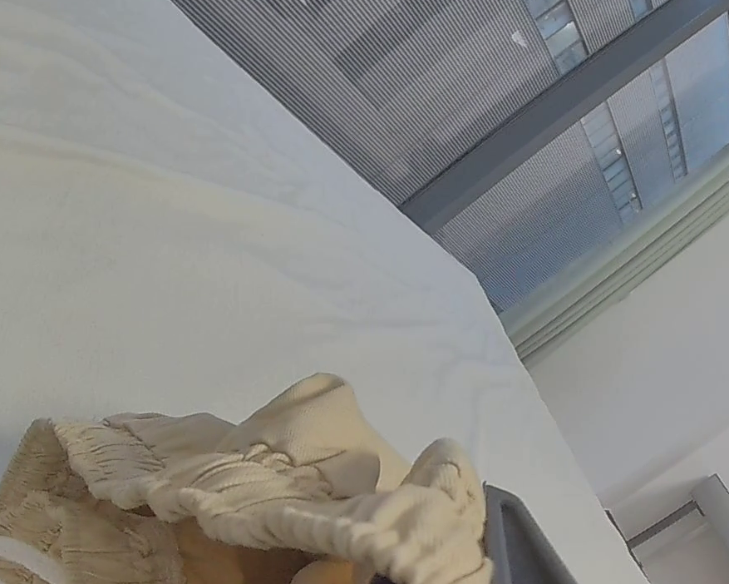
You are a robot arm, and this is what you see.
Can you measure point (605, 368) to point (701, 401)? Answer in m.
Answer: Around 0.519 m.
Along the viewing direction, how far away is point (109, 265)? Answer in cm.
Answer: Roughly 33.6 cm from the viewpoint.
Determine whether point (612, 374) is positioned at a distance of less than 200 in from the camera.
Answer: Yep.
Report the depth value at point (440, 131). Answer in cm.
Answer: 139.2 cm.
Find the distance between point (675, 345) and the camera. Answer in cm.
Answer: I'd estimate 176.6 cm.
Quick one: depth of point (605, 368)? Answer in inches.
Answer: Maybe 76.1 in.
